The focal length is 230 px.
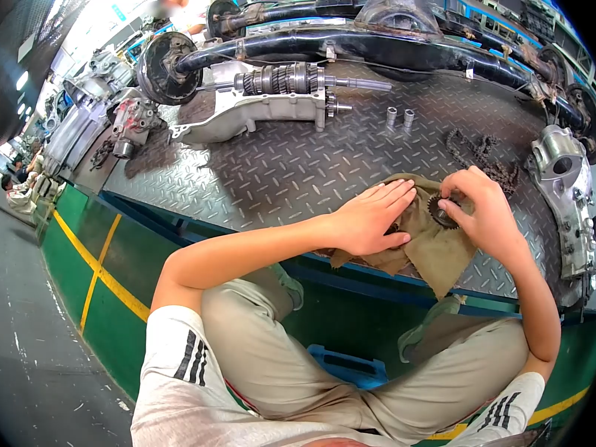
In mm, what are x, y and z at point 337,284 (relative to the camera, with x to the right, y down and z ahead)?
(140, 212, 771)

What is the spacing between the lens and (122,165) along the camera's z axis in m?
0.586

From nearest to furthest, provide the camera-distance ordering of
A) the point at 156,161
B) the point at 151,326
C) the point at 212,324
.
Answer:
1. the point at 151,326
2. the point at 212,324
3. the point at 156,161

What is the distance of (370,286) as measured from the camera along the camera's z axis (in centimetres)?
74.3

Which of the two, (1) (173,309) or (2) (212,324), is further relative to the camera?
(2) (212,324)

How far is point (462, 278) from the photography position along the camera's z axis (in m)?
0.295

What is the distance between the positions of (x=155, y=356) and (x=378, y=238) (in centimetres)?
34.9

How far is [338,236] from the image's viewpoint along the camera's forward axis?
29.9 cm

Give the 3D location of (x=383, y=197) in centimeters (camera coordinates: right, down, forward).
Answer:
(14.2, -4.3, 35.7)

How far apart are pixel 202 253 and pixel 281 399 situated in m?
0.328

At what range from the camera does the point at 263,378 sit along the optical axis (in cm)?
34.0

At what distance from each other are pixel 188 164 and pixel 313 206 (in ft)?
1.129

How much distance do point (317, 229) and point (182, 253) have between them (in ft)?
0.698

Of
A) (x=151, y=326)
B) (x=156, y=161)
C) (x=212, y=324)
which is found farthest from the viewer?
(x=156, y=161)

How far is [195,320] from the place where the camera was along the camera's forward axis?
274 mm

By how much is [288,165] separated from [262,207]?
102 millimetres

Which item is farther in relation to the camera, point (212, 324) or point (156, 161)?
point (156, 161)

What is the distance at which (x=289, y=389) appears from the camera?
365 mm

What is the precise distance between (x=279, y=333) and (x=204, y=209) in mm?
285

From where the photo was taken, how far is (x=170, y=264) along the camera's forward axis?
12.70 inches

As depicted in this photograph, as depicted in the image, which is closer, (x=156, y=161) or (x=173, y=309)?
(x=173, y=309)

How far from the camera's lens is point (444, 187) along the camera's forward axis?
0.270m

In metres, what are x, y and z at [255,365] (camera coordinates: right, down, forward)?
(-0.069, 0.246, 0.334)
